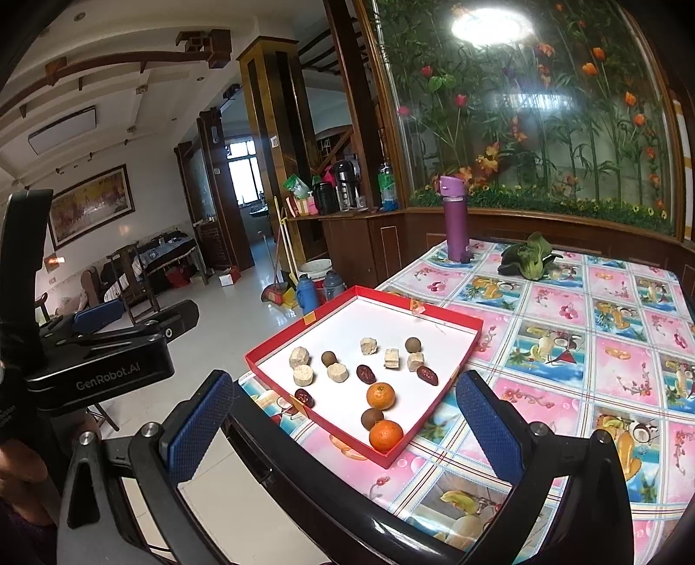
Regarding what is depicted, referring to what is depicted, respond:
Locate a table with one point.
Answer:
(557, 397)

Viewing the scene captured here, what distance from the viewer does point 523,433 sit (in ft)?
0.200

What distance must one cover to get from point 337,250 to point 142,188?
4152mm

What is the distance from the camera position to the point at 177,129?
318.0 centimetres

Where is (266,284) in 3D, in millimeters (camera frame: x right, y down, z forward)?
(-856, -100, 2860)

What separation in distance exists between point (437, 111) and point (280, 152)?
4.117 feet

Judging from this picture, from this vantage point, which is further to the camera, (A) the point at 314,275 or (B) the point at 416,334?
(A) the point at 314,275

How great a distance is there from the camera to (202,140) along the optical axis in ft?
9.345

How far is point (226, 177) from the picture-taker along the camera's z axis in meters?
3.135

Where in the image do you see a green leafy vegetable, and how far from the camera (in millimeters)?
(528, 259), 450 millimeters

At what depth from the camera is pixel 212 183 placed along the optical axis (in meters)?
3.091

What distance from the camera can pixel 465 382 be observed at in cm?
9.9

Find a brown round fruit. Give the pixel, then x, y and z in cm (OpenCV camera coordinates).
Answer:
(372, 420), at (2.8, 12.6, 24.6)

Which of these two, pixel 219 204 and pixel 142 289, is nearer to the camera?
pixel 142 289

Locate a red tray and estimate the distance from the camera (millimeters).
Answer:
(421, 421), 235 millimeters

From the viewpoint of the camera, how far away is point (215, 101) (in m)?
2.431

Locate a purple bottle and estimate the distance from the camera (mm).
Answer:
(454, 217), 587 mm

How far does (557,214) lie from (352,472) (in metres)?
1.403

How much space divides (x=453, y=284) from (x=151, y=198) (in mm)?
5041

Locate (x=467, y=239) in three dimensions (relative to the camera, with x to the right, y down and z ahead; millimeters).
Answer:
(305, -136, 605)

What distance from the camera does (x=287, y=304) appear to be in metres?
2.272

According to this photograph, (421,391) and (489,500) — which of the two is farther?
(421,391)
